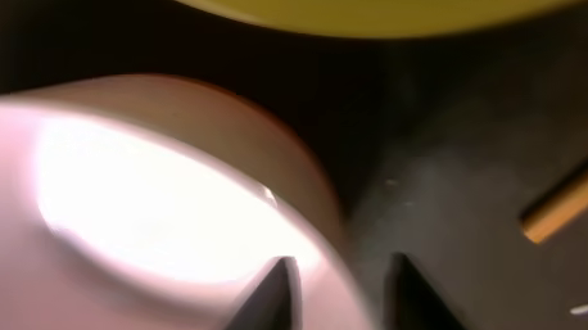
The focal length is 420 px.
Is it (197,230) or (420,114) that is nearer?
(420,114)

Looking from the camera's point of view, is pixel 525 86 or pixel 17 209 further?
pixel 17 209

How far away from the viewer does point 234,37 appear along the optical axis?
0.355ft

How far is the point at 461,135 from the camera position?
112 millimetres

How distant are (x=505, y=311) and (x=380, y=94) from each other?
0.09 metres

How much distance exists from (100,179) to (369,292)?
0.311ft

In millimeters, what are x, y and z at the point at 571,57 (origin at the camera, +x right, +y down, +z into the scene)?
(70, -27, 97)

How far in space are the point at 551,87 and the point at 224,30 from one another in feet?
0.28

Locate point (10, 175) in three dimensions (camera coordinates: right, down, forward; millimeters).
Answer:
(-81, 3, 128)

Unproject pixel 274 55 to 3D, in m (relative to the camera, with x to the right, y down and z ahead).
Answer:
(-0.005, -0.029, 0.109)

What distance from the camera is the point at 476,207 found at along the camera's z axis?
123 millimetres

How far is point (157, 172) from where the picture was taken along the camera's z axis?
0.421ft

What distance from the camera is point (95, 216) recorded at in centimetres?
14.0

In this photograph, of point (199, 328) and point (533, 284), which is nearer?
point (533, 284)

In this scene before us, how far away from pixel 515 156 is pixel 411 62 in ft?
0.14

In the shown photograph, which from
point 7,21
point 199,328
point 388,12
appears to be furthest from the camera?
point 199,328

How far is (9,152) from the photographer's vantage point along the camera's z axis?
12.3 cm

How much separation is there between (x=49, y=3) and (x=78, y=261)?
8.5 cm

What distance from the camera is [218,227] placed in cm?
13.6

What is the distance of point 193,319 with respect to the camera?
0.520 ft

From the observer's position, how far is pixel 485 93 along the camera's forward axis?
105mm

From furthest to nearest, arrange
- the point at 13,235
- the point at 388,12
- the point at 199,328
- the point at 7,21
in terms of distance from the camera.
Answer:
the point at 199,328
the point at 13,235
the point at 7,21
the point at 388,12

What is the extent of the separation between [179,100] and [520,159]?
0.305 feet
